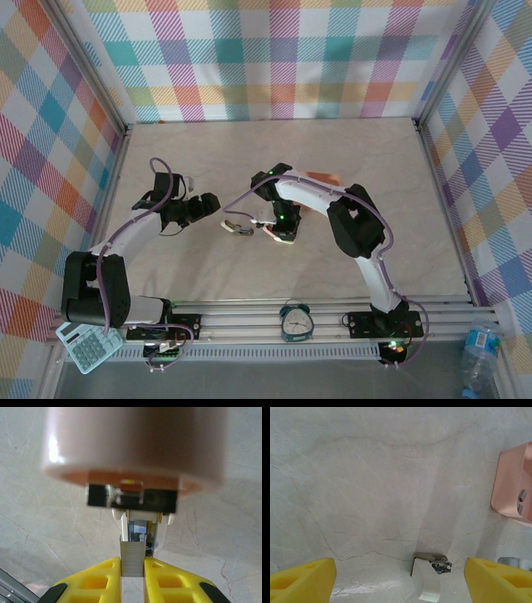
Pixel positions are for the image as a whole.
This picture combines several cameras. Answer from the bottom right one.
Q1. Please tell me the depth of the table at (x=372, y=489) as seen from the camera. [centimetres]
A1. about 16.9 cm

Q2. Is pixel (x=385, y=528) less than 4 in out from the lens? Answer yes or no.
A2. no

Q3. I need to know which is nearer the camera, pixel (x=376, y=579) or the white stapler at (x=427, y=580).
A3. the white stapler at (x=427, y=580)

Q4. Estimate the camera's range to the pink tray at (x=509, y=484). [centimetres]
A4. about 26.7 cm

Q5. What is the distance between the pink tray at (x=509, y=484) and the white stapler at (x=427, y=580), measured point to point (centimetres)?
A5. about 23.2 cm

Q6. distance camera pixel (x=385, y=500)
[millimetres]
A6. about 178 mm

